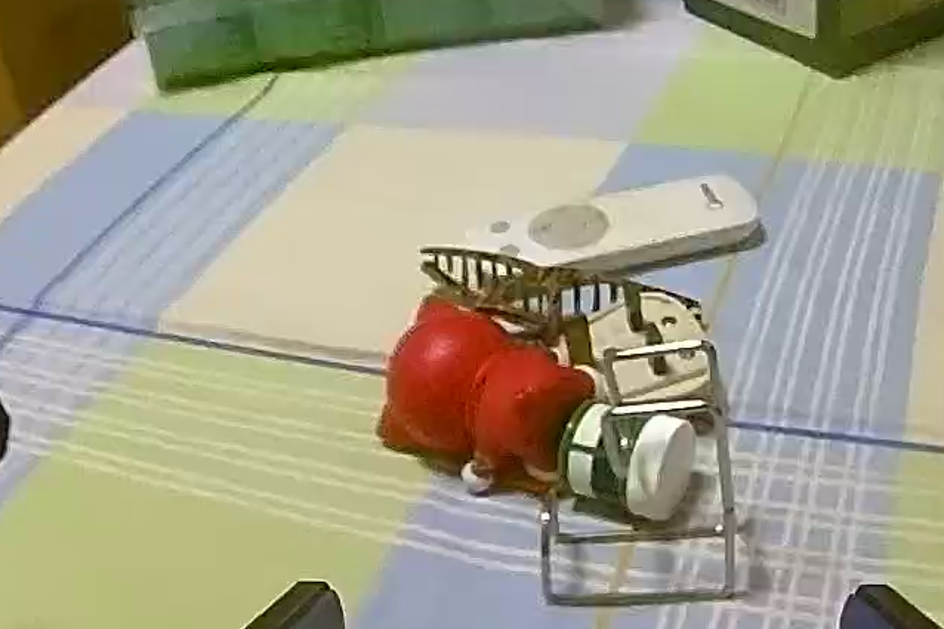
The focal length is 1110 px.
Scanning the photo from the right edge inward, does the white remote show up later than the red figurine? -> no
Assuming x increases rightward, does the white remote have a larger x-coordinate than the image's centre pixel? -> yes
